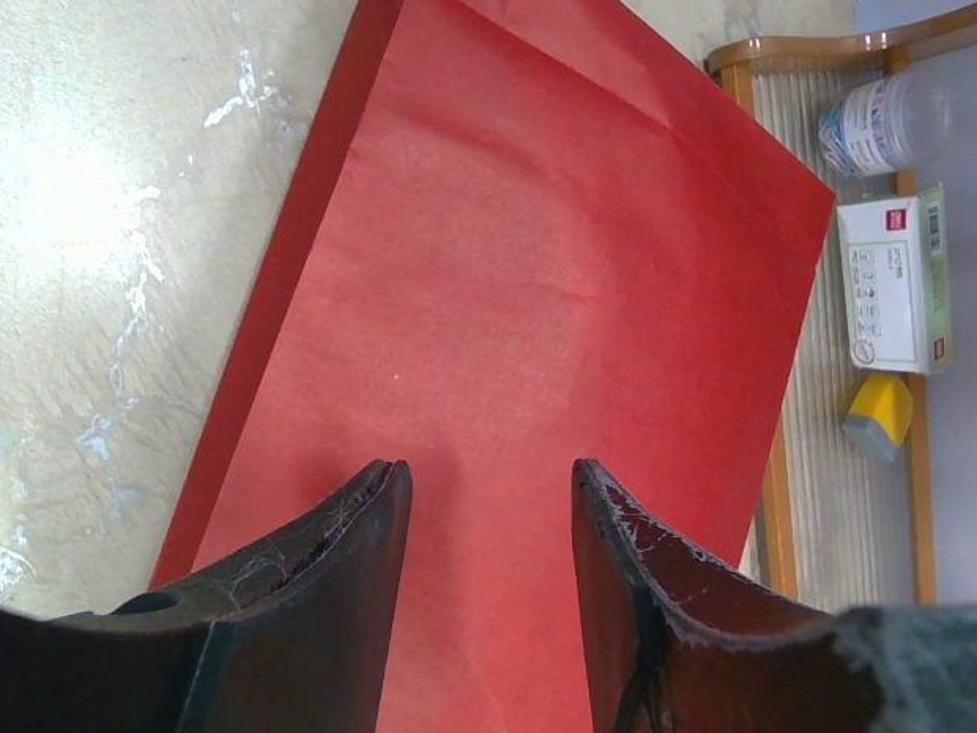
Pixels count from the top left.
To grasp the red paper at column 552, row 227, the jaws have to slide right.
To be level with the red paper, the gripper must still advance 11.8 cm.
